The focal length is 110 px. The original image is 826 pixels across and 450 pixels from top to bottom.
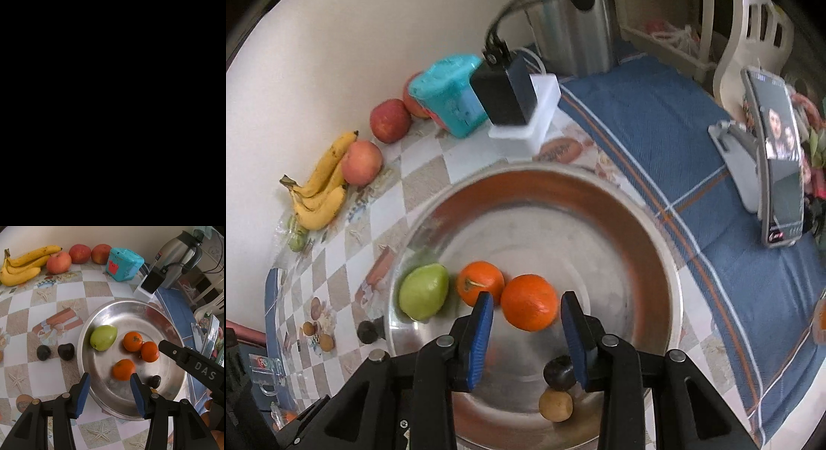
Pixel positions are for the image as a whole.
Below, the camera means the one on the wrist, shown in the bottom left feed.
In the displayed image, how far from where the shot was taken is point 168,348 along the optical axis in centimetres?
13.3

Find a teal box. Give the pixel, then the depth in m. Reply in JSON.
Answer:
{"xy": [124, 266], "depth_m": 0.229}

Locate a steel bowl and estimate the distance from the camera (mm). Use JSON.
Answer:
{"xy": [80, 350], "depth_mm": 149}

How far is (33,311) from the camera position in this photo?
17.9 centimetres

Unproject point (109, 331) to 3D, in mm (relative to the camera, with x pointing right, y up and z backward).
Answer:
(-4, 10, -171)

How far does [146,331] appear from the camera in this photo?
0.235 m

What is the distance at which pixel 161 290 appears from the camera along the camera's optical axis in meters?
0.334

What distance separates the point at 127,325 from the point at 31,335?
0.651ft

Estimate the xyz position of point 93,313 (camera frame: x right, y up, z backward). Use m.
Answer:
(-0.032, 0.043, -0.178)

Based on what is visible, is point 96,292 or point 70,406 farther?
point 96,292

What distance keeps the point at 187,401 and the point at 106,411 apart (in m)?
0.110

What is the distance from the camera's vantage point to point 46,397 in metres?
0.132

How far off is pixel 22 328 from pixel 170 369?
34.0 centimetres

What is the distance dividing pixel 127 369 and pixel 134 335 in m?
0.060

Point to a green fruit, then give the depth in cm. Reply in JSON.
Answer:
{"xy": [103, 337], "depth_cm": 16.5}

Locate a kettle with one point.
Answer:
[176,257]

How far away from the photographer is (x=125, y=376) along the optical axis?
16.1cm

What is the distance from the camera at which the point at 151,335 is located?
0.236m

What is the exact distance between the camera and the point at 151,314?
23.4 cm

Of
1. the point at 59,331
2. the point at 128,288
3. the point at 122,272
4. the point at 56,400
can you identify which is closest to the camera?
the point at 56,400

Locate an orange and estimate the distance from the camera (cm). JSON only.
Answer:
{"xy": [123, 369], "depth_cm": 16.3}

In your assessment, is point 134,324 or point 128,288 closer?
point 134,324
